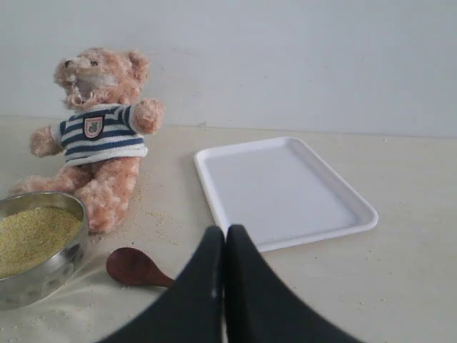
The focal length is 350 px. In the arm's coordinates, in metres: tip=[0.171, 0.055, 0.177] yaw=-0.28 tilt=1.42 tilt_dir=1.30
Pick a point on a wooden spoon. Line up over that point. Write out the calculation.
Wooden spoon: pixel (132, 266)
Where the gripper would land: below the image
Offset right in the image ≈ -0.110 m
Offset up in the image ≈ 0.182 m
Image right, in the arm's axes = (cos(yaw), sin(yaw)) = (cos(-0.28), sin(-0.28)) = (0.961, -0.276)
Image up, in the arm's axes = (-sin(yaw), cos(yaw)) = (0.276, 0.961)
Move = offset right × image right + offset up × image up = -0.110 × (0.961, -0.276) + 0.182 × (0.276, 0.961) = (-0.055, 0.205) m
Target = tip + move = (0.171, 0.055) + (-0.055, 0.205) = (0.116, 0.260) m
Length of the move = √((-0.055)² + 0.205²) = 0.212 m
Already lined up (within 0.02 m)? 0.212 ≥ 0.02, so no
